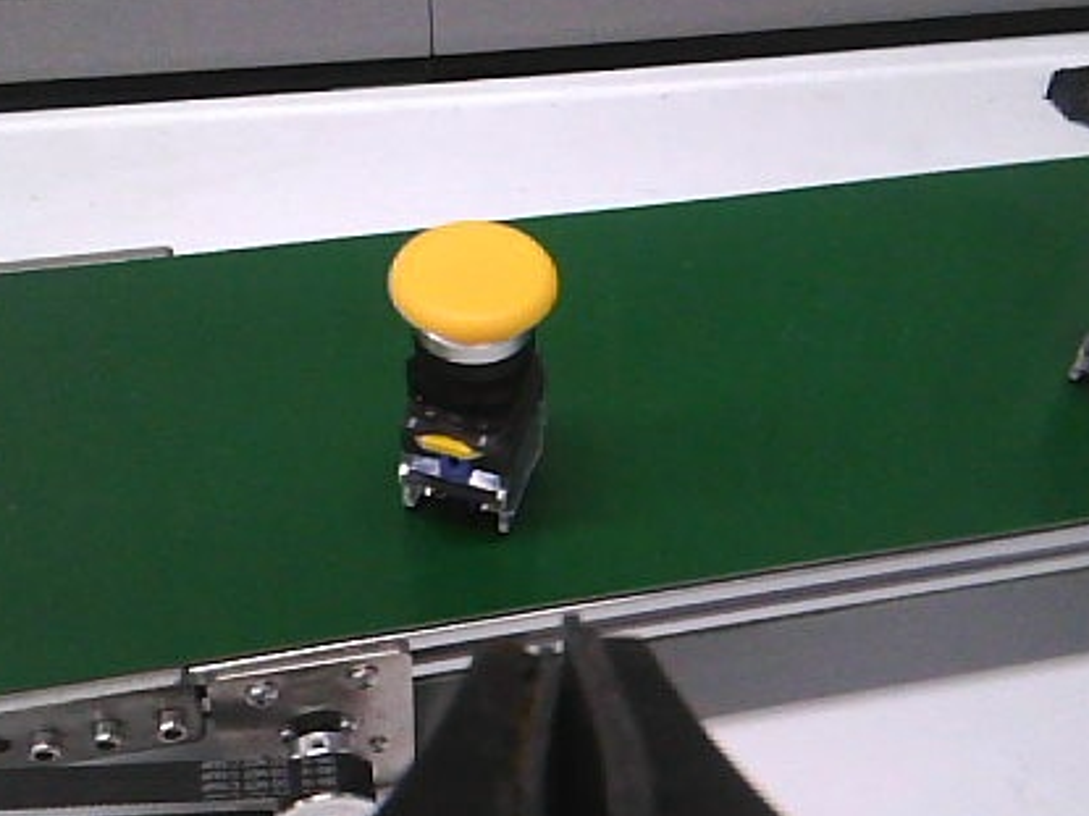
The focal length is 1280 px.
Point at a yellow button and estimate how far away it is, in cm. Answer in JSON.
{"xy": [473, 279], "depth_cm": 28.7}
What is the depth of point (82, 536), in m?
0.33
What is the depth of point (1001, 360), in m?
0.39
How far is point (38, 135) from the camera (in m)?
0.55
